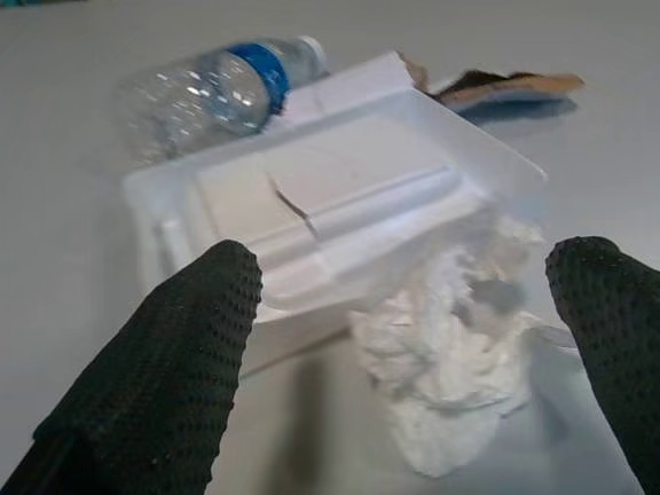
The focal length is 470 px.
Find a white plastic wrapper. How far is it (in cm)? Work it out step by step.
Pixel: (449, 378)
Endpoints: (427, 258), (507, 413)
Apparent size = √((507 − 427)² + (413 − 258)²) = 174 px
Real size ≈ 5.5 cm
Depth = focal length × real size ÷ apparent size = 470 × 5.5 ÷ 174 = 14.9 cm
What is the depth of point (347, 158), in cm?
20.5
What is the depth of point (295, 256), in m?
0.17
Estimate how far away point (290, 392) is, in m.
0.15
